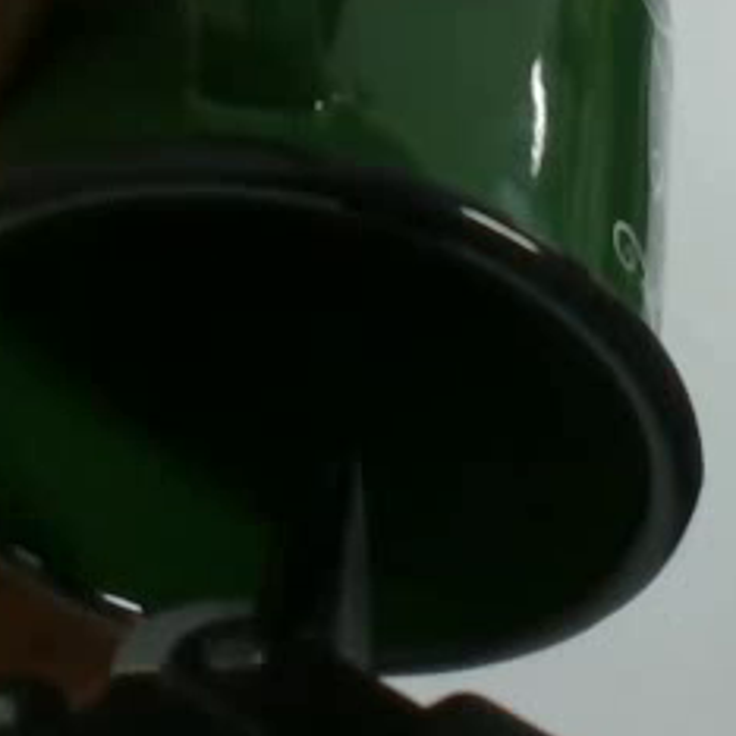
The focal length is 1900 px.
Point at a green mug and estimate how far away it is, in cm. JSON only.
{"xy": [312, 199], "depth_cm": 18.2}
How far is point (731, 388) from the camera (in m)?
0.366
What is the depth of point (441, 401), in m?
0.234
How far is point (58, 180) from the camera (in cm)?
18.5
